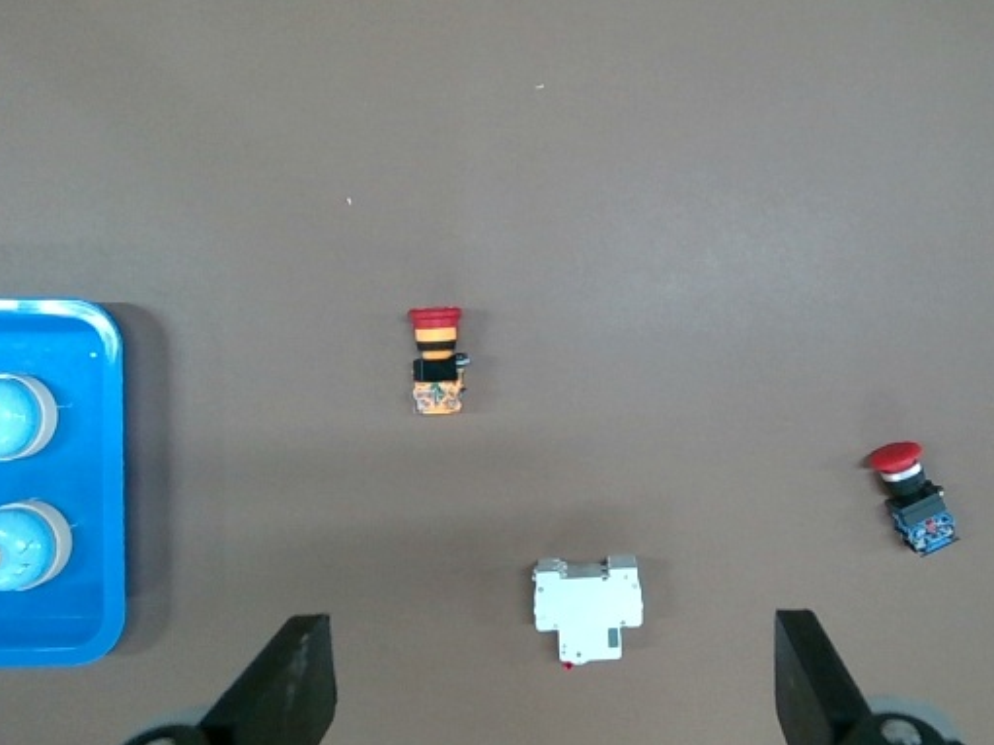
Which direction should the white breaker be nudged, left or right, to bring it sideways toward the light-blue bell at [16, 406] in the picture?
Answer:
left
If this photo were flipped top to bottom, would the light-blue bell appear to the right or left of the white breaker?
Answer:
left
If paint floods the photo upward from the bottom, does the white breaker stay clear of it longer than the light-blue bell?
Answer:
no
